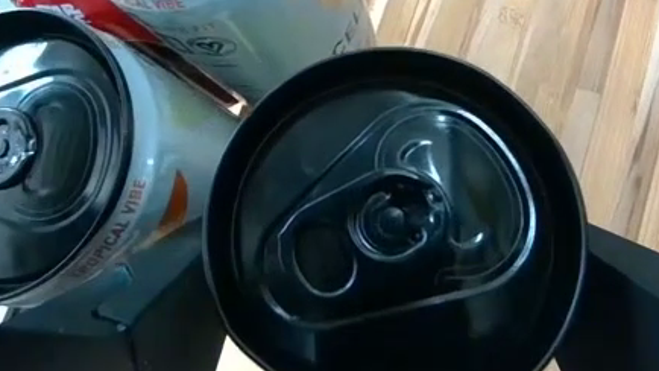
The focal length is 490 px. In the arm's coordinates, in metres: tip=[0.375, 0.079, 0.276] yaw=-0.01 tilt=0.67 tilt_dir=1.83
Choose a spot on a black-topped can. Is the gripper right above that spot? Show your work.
Black-topped can: at (394, 222)
Spot straight below the gripper: (384, 223)
Offset right in the image: about 0.005 m
Offset up in the image: about -0.004 m
Image right, in the arm's axes = (cos(yaw), sin(yaw)) = (cos(-0.01), sin(-0.01)) = (1.000, -0.010)
Image up, in the arm's axes = (-sin(yaw), cos(yaw)) = (0.010, 1.000)
Move = offset right * image right + offset up * image up = 0.005 * (1.000, -0.010) + (-0.004) * (0.010, 1.000) = (0.005, -0.004) m
Goal = tip + move = (0.375, 0.079) + (0.005, -0.004) = (0.380, 0.075) m
Length of the move = sqrt(0.005^2 + (-0.004)^2) = 0.006 m
Lined up (within 0.02 m)? 0.006 < 0.02, so yes
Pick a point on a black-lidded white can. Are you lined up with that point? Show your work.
Black-lidded white can: at (50, 143)
Spot straight below the gripper: (384, 223)
Offset right in the image: about -0.053 m
Offset up in the image: about 0.010 m
Image right, in the arm's axes = (cos(yaw), sin(yaw)) = (cos(-0.01), sin(-0.01)) = (1.000, -0.010)
Image up, in the arm's axes = (-sin(yaw), cos(yaw)) = (0.010, 1.000)
Move = offset right * image right + offset up * image up = -0.053 * (1.000, -0.010) + 0.010 * (0.010, 1.000) = (-0.053, 0.011) m
Goal = tip + move = (0.375, 0.079) + (-0.053, 0.011) = (0.322, 0.090) m
Length of the move = sqrt((-0.053)^2 + 0.011^2) = 0.054 m
Lined up (within 0.02 m)? 0.054 >= 0.02, so no
